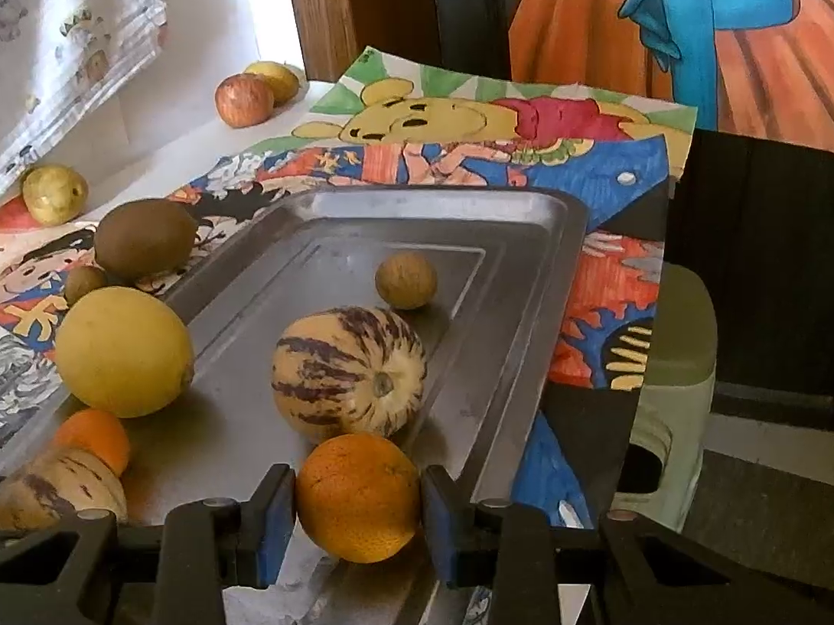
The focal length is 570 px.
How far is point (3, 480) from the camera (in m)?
0.163
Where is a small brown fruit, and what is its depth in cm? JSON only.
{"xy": [404, 275], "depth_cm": 25.2}
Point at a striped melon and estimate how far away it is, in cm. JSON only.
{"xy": [349, 369], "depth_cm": 17.9}
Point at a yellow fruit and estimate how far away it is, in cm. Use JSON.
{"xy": [123, 355], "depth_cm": 21.4}
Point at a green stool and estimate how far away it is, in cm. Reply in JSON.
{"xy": [663, 462], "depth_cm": 64.0}
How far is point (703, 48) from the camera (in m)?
0.590
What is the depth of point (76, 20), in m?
0.414
